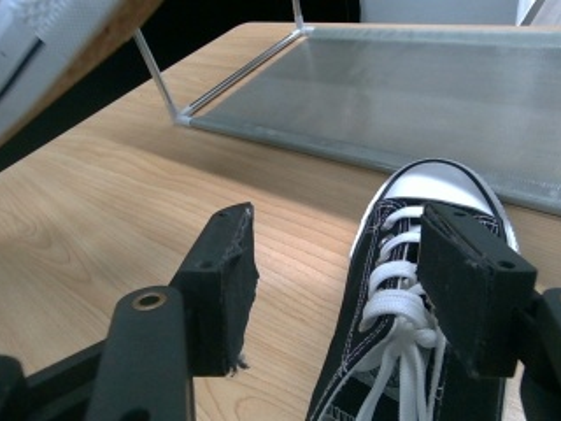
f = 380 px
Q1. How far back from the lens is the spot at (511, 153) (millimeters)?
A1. About 282mm

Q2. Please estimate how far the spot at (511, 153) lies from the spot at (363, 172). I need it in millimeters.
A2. About 114mm

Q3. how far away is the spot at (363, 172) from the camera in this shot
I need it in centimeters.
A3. About 31.6cm

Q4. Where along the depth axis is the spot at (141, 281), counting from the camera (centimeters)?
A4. About 29.7cm

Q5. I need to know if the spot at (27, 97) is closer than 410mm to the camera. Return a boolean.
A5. True

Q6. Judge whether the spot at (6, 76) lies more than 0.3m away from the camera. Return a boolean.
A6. False

